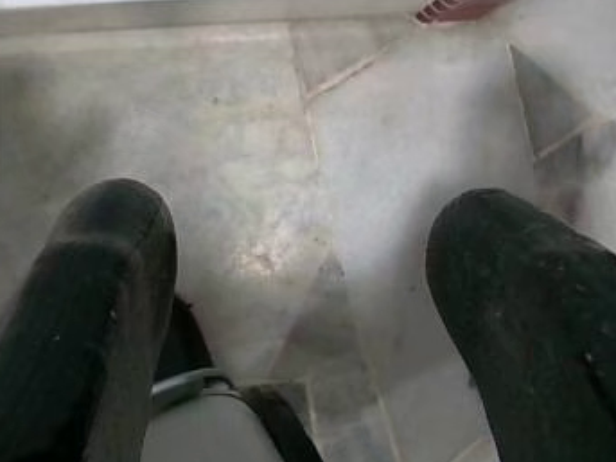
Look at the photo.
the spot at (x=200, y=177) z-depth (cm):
66
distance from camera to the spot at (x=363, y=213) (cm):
69
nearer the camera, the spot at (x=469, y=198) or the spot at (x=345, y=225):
spot at (x=469, y=198)
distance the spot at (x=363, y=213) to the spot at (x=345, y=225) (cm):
2
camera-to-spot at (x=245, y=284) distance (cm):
67
